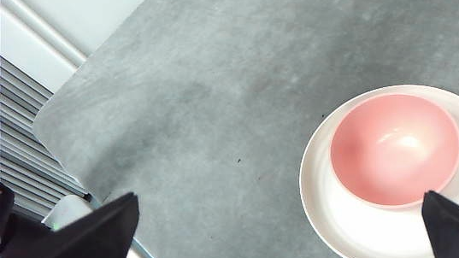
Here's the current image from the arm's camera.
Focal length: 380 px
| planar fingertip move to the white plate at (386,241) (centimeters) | 10 to the right / 18 down |
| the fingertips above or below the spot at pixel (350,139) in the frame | below |
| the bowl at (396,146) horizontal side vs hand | right |
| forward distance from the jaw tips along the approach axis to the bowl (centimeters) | 28 |
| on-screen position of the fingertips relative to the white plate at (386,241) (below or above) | above |
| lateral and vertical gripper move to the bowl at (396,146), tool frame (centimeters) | 13 to the right / 12 down |
